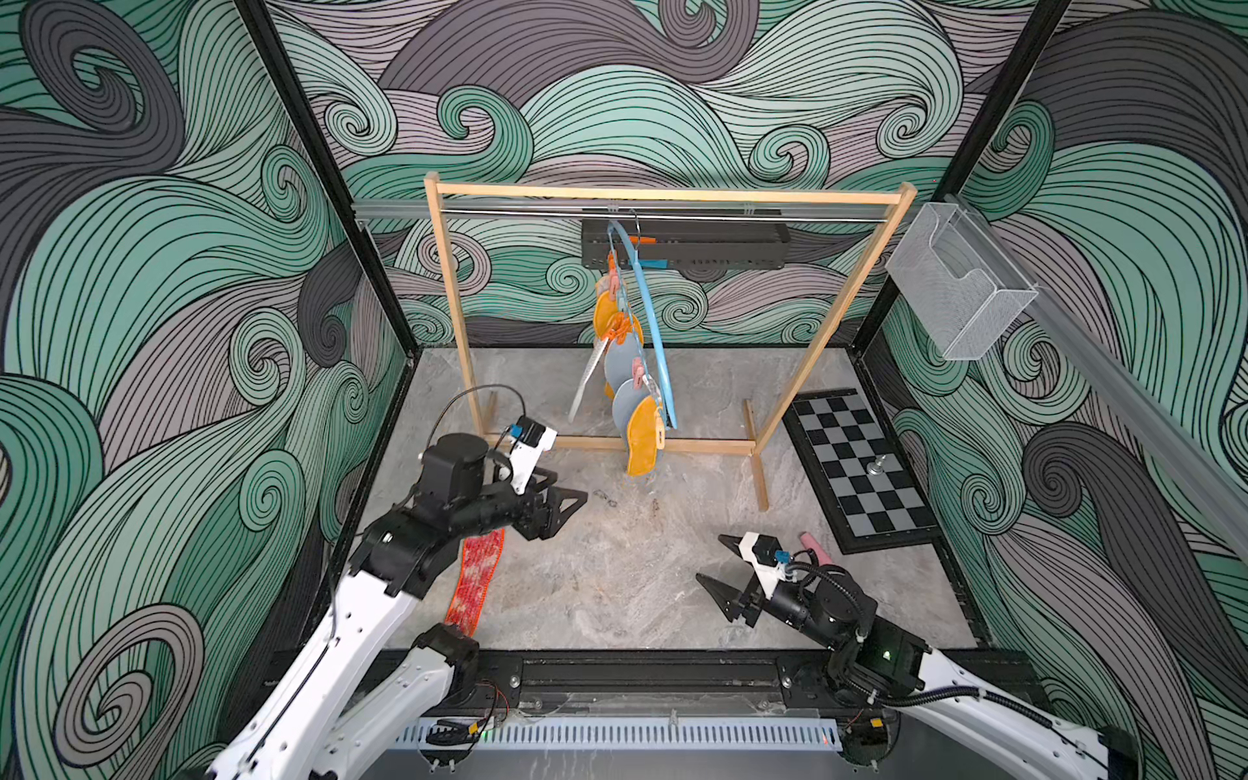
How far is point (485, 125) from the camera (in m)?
0.868
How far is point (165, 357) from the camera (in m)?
0.593
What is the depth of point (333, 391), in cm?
94.6
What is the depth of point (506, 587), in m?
0.848
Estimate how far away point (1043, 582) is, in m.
0.750
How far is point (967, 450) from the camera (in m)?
0.910
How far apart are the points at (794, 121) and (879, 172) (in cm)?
21.6
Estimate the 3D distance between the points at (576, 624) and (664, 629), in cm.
15.1
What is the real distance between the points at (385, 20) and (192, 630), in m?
0.934
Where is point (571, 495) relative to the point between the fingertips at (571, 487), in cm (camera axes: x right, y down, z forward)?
0.6, -0.1, -5.5
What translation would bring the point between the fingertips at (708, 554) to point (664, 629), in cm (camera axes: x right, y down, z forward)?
-6.3, 14.9, 6.0
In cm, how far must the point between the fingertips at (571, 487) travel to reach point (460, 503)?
18.0
